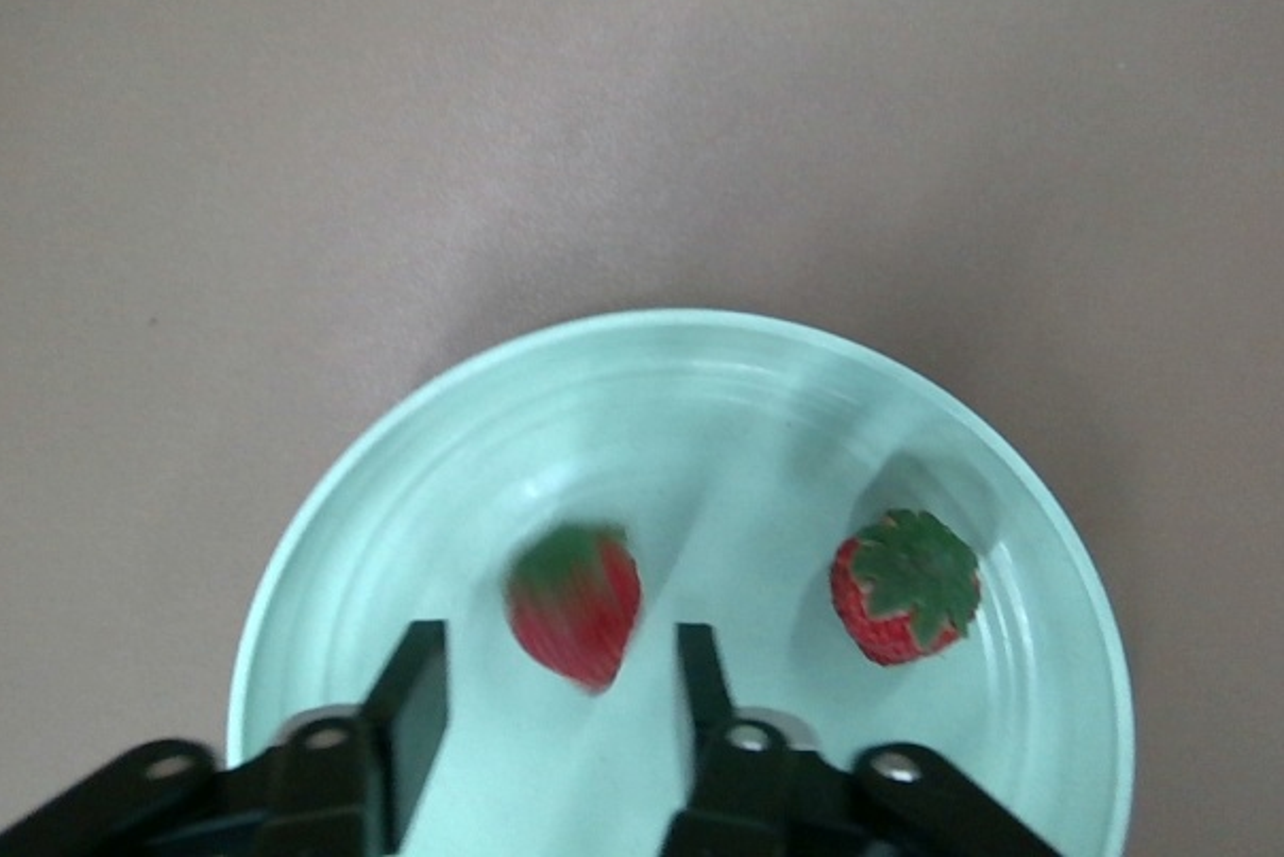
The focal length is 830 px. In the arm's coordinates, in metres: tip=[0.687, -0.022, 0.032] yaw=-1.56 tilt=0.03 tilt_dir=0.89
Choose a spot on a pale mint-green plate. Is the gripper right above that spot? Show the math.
Pale mint-green plate: at (742, 441)
Spot straight below the gripper: (566, 629)
Error right in the image ~ 0.041 m
Error up in the image ~ 0.040 m
Image right, in the arm's axes = (cos(yaw), sin(yaw)) = (cos(-1.56), sin(-1.56)) = (0.011, -1.000)
Image up, in the arm's axes = (-sin(yaw), cos(yaw)) = (1.000, 0.011)
Move = error right * image right + error up * image up = 0.041 * (0.011, -1.000) + 0.040 * (1.000, 0.011) = (0.040, -0.041) m
New position = tip + move = (0.687, -0.022) + (0.040, -0.041) = (0.727, -0.063) m
Distance to move = sqrt(0.040**2 + (-0.041)**2) = 0.057 m
Lined up (within 0.02 m)? 0.057 >= 0.02, so no
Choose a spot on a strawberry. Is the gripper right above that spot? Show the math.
Strawberry: at (904, 579)
Spot straight below the gripper: (566, 629)
Error right in the image ~ 0.074 m
Error up in the image ~ 0.012 m
Image right, in the arm's axes = (cos(yaw), sin(yaw)) = (cos(-1.56), sin(-1.56)) = (0.011, -1.000)
Image up, in the arm's axes = (-sin(yaw), cos(yaw)) = (1.000, 0.011)
Move = error right * image right + error up * image up = 0.074 * (0.011, -1.000) + 0.012 * (1.000, 0.011) = (0.013, -0.074) m
New position = tip + move = (0.687, -0.022) + (0.013, -0.074) = (0.700, -0.096) m
Distance to move = sqrt(0.013**2 + (-0.074)**2) = 0.075 m
Lined up (within 0.02 m)? 0.075 >= 0.02, so no
